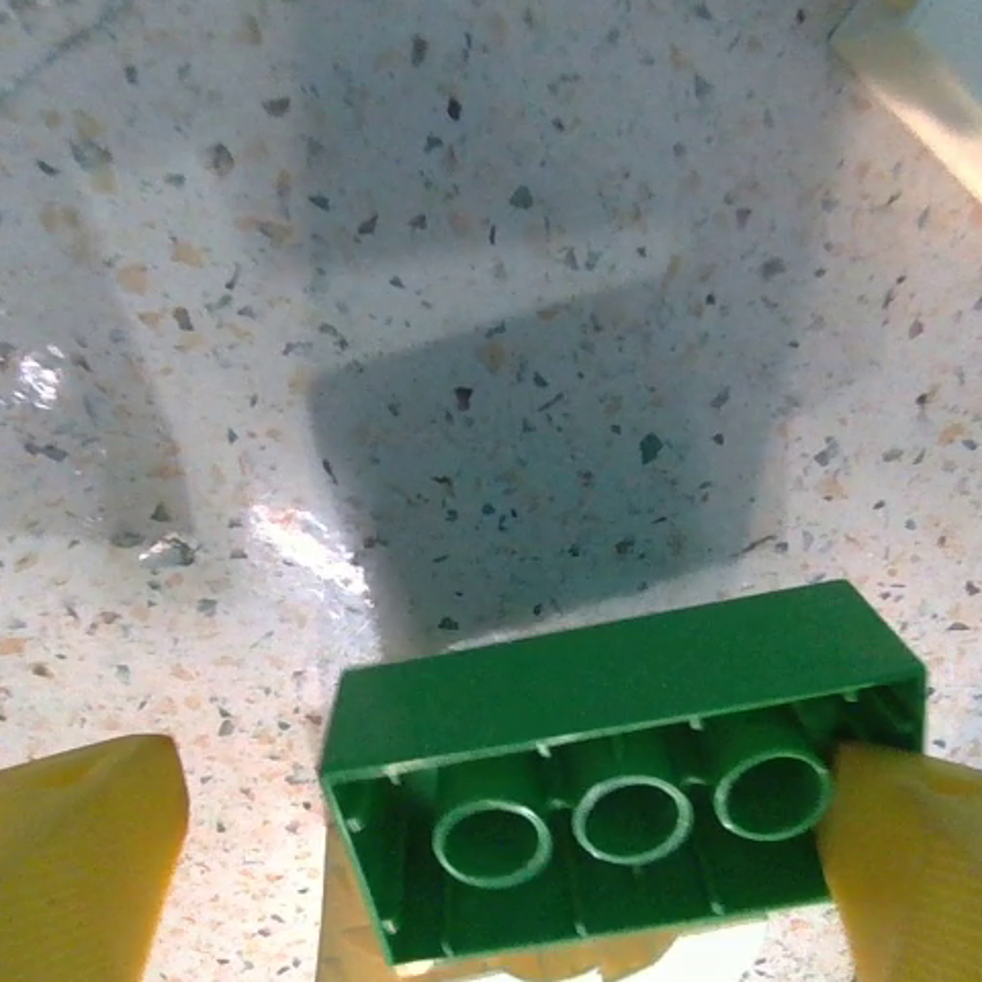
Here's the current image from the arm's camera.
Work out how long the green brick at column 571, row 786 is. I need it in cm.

Best guess, 6.3 centimeters.

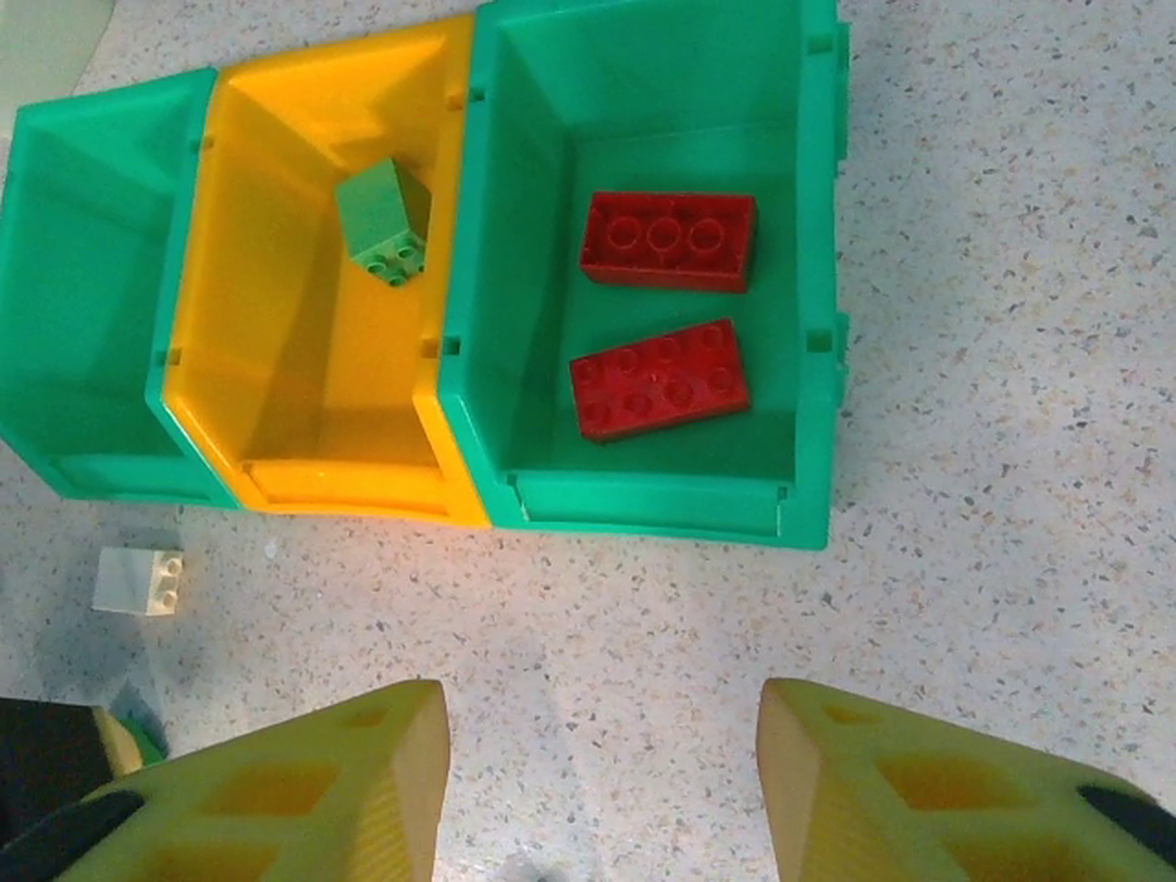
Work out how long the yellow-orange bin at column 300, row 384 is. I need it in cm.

Best guess, 18.1 centimeters.

